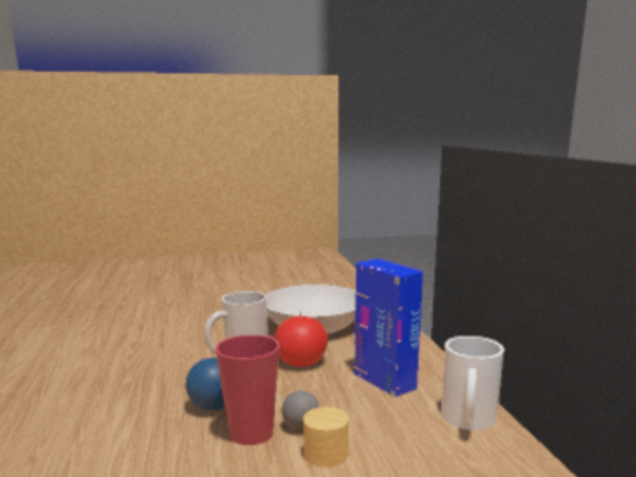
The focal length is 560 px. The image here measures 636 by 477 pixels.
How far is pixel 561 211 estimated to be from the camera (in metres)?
1.09

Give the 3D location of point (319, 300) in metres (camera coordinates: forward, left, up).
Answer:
(1.050, -0.004, -0.119)

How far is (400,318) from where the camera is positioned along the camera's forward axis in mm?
701

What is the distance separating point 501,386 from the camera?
1327mm

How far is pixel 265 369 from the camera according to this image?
0.59 m

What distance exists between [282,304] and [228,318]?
222 mm

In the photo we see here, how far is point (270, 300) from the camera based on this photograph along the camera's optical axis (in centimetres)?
100.4

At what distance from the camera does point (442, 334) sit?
167.4 centimetres

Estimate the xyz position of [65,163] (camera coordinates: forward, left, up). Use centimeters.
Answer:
(144.0, 62.8, 18.1)

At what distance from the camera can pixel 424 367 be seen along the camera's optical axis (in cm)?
81.5

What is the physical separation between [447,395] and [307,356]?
22.1cm

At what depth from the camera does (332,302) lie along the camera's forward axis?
1043mm

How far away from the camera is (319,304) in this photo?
3.435ft

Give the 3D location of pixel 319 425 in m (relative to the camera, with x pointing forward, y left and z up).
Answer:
(0.571, -0.002, -0.196)
